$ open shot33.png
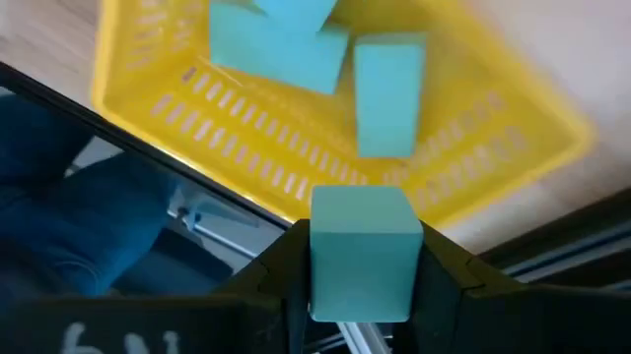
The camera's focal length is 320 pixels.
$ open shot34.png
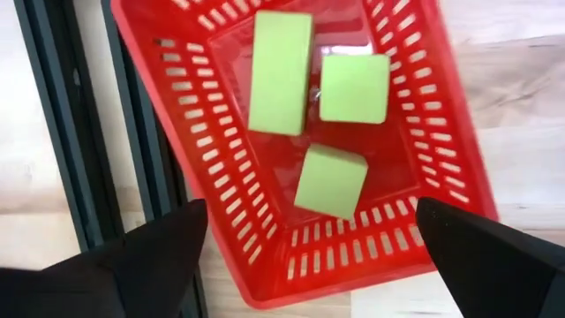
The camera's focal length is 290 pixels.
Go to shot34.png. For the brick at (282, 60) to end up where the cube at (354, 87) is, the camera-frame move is 1.3 in right, 0.6 in down and 0.4 in back.
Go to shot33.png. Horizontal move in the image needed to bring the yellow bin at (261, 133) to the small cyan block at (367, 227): right.
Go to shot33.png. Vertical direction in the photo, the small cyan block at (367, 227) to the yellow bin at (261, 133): up.
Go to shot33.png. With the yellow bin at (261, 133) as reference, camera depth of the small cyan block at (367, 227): closer.
